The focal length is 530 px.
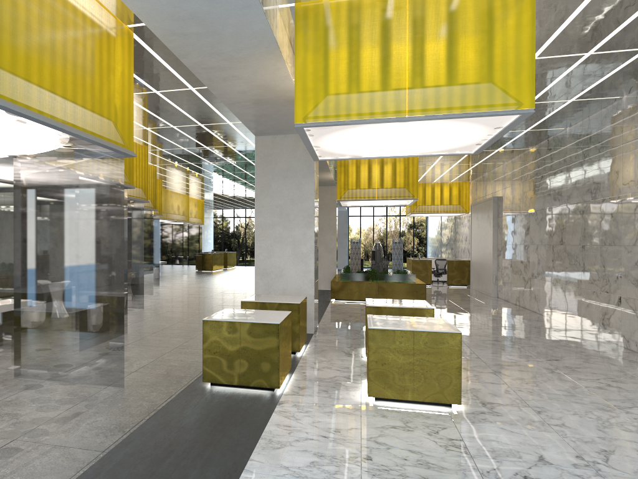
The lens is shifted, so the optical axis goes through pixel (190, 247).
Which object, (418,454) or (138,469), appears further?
(418,454)

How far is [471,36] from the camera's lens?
23.2 feet

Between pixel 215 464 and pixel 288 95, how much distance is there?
742cm

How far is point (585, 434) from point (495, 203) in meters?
19.9

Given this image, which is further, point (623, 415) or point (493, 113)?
point (623, 415)

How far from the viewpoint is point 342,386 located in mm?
9025

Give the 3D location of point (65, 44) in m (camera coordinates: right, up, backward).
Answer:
(-1.59, 2.61, -6.85)

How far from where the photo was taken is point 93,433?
265 inches

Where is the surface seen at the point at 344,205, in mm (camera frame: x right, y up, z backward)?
(7120, 1929, -24393)

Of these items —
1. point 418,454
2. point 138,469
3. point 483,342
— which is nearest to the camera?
point 138,469

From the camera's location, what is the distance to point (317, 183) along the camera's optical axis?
49.6ft

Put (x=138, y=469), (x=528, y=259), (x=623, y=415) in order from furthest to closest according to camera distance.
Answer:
(x=528, y=259) > (x=623, y=415) > (x=138, y=469)

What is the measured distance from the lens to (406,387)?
7905 millimetres

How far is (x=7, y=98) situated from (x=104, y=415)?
4387mm

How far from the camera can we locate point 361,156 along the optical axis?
10.5 metres

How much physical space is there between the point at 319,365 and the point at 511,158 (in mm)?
16309

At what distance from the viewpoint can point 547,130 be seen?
1620 centimetres

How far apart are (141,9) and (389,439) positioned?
20.3ft

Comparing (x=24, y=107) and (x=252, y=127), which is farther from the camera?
(x=252, y=127)

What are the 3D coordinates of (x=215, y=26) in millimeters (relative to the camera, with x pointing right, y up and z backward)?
(357, 3000, -7222)

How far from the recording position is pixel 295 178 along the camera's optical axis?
14355 mm

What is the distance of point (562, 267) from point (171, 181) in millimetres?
19167

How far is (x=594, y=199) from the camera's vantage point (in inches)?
555
